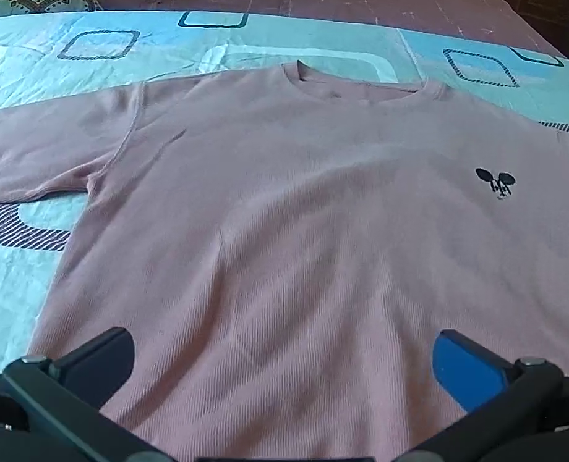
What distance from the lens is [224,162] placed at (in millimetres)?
407

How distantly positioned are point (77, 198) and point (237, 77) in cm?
24.7

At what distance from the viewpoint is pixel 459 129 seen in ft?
1.565

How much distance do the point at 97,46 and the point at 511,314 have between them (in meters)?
0.607

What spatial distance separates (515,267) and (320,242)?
162 millimetres

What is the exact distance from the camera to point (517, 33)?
4.471 ft

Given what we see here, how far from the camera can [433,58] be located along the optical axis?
61.4 cm

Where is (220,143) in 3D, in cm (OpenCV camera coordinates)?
(-6.0, -8.2, 42.7)

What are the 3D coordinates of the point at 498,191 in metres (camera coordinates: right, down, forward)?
(0.206, -0.038, 0.409)

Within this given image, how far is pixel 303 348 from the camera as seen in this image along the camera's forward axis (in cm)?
28.0

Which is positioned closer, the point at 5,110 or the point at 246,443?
the point at 246,443

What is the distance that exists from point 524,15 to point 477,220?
3240mm

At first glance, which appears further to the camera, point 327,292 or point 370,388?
point 327,292

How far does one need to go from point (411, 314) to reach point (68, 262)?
0.245 metres

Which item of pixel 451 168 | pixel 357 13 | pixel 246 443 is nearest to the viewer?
pixel 246 443

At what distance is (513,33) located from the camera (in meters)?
1.361

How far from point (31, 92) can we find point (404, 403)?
0.522 meters

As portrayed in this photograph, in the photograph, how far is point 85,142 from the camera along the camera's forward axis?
41.5 cm

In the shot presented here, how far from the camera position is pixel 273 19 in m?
0.667

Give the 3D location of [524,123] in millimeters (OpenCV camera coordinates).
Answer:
(296, -132, 505)

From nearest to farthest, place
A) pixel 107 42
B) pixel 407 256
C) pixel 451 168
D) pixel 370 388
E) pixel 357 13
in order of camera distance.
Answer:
pixel 370 388
pixel 407 256
pixel 451 168
pixel 107 42
pixel 357 13

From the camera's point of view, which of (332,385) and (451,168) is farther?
(451,168)

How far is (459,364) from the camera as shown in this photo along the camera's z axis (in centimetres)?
12.0
